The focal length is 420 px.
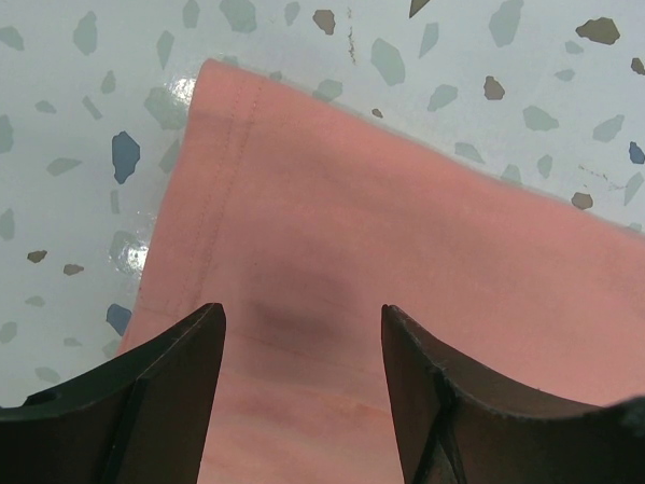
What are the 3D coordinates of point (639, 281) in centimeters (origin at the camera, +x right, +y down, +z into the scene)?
(14.9, 1.9, 19.4)

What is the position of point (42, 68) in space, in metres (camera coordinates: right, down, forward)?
(-0.118, -0.073, 0.176)

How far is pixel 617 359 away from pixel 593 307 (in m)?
0.03

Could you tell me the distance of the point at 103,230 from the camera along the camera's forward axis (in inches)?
7.29

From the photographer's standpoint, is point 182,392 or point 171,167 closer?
point 182,392

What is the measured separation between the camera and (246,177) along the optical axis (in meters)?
0.18

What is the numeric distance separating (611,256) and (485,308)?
0.06 meters

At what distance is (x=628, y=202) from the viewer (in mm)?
191

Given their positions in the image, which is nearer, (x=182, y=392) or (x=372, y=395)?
(x=182, y=392)

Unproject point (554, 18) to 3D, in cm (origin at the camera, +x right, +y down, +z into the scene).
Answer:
(10.0, -9.6, 17.9)

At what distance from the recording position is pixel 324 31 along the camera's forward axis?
17.7cm

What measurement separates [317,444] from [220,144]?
0.15m

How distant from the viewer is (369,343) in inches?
7.70

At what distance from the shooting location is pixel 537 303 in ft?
0.64

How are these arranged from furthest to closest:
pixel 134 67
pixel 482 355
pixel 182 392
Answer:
pixel 482 355 → pixel 134 67 → pixel 182 392

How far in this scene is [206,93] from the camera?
0.16 m

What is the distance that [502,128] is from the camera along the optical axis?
185mm

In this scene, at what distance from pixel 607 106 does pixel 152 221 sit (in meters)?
0.21

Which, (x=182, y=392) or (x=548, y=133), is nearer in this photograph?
(x=182, y=392)

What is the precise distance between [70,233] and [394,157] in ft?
0.48

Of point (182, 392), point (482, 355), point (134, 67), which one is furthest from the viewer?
point (482, 355)

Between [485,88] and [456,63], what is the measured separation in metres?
0.02

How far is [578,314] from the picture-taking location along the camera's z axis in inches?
7.70
